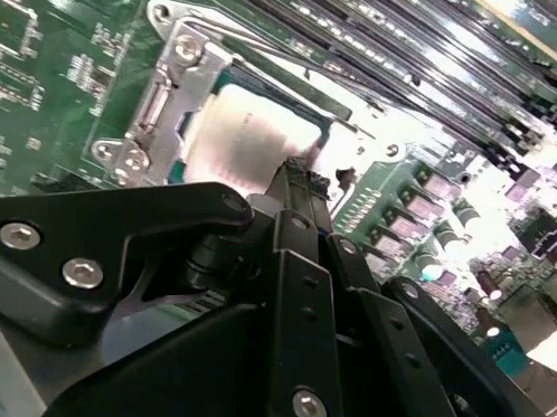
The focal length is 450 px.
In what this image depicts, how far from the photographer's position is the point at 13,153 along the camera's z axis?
0.555 feet

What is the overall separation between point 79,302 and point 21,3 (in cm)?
12.6

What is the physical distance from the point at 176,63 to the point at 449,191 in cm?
11.1

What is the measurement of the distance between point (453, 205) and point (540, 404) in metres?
0.10

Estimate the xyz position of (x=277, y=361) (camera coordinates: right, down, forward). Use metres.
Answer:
(0.000, 0.023, 0.067)

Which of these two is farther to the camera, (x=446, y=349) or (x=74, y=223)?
(x=446, y=349)

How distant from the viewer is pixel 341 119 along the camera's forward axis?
0.16m

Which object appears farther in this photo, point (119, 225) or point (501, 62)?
point (501, 62)

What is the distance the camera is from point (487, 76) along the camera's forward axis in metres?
0.15

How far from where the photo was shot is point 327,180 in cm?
15.9

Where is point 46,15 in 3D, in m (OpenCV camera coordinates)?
(-0.077, -0.065, 0.146)

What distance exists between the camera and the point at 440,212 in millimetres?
182

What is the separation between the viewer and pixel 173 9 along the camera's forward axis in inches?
5.67

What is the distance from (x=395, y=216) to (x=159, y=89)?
0.10 m

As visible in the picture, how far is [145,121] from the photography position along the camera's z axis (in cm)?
15.7

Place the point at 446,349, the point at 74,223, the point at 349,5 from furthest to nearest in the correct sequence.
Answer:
the point at 349,5
the point at 446,349
the point at 74,223

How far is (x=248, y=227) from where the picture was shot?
111mm

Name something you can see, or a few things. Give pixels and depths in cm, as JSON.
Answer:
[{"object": "cpu", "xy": [239, 138], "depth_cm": 15.8}]
